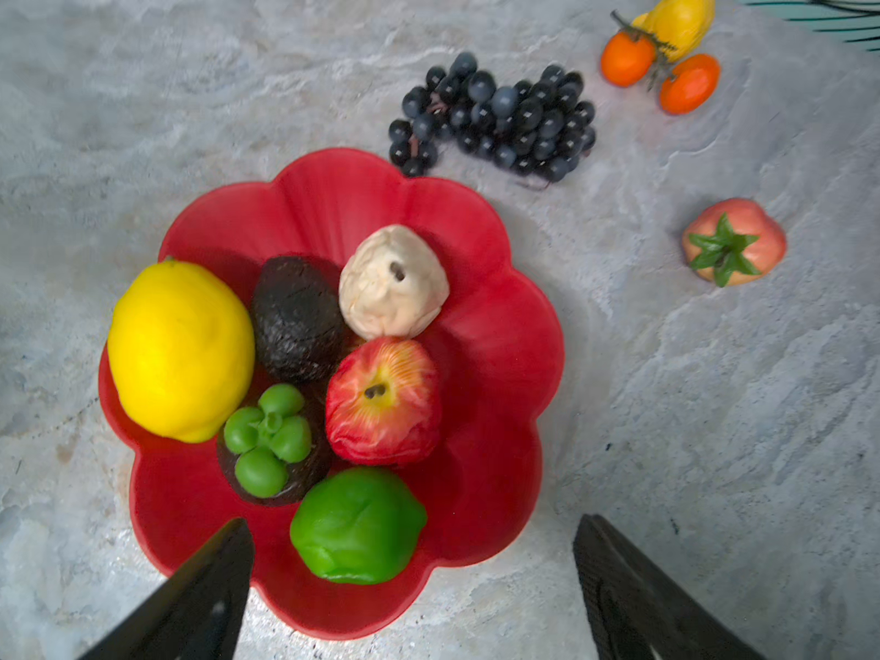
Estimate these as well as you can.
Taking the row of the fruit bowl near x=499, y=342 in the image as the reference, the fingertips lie below it.
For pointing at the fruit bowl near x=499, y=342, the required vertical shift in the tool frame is down.
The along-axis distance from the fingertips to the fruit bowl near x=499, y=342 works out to 15.2 centimeters.
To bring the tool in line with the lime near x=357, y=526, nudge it left.
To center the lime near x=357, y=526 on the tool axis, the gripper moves 2.5 centimeters to the left and 6.6 centimeters down.
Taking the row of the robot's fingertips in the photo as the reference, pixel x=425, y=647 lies below it.
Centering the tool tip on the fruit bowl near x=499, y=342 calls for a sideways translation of 5.8 centimeters to the right.
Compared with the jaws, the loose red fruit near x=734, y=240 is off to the right.
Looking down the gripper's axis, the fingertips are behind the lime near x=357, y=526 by 5.2 centimeters.
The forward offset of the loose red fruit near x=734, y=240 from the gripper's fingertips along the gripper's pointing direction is 19.1 centimeters.
